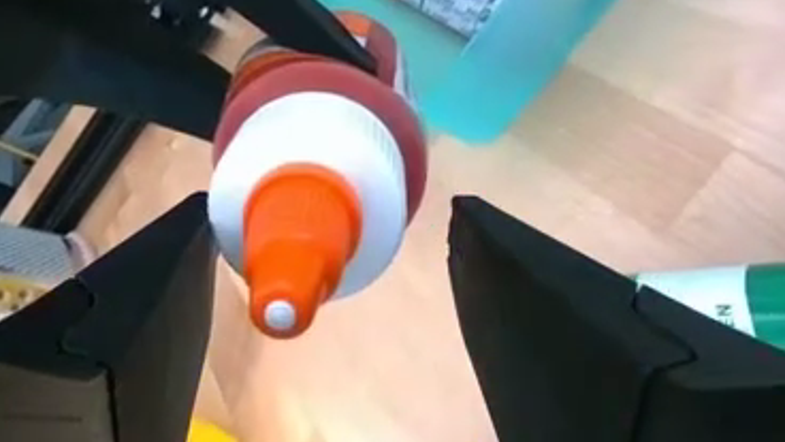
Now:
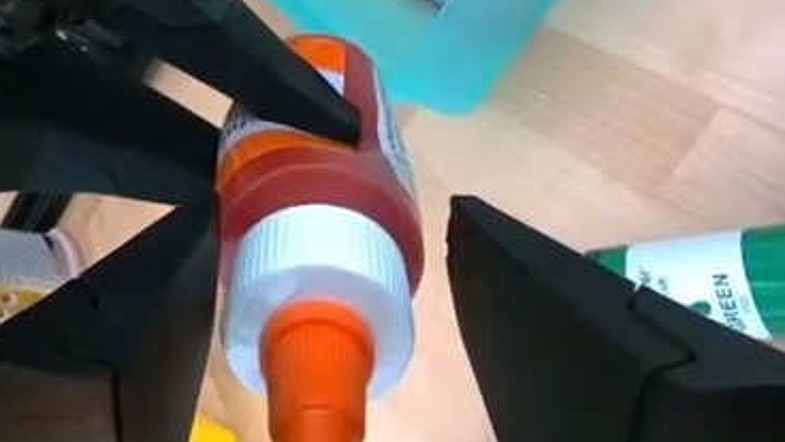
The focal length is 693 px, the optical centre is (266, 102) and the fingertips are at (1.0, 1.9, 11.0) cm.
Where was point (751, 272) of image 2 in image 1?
[754, 305]
